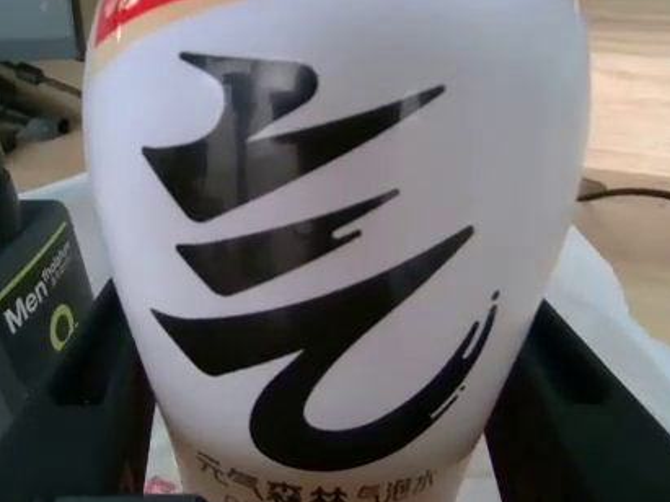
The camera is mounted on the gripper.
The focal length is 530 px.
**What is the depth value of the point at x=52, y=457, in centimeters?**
7 cm

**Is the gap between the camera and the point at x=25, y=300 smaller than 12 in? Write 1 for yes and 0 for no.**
1

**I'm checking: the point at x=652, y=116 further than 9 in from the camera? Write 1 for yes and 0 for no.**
1

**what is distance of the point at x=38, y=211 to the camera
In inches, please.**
6 in

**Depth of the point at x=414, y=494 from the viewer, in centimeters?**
9 cm

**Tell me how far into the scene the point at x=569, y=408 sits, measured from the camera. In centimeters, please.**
9 cm

